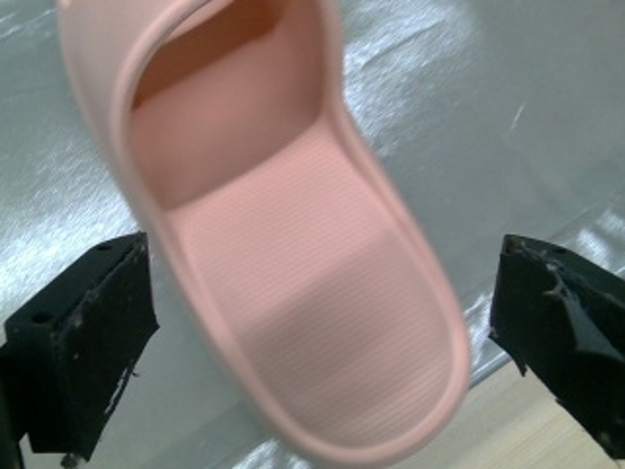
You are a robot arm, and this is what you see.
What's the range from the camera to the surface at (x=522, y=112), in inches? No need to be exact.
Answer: Approx. 8 in
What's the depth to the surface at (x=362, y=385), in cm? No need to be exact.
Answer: Approx. 14 cm
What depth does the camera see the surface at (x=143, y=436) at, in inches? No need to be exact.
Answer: Approx. 7 in
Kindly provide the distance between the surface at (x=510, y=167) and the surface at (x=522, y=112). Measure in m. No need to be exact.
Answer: Approx. 0.03 m
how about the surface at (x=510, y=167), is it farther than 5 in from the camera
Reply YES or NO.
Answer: YES
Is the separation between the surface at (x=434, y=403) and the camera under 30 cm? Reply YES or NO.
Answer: YES
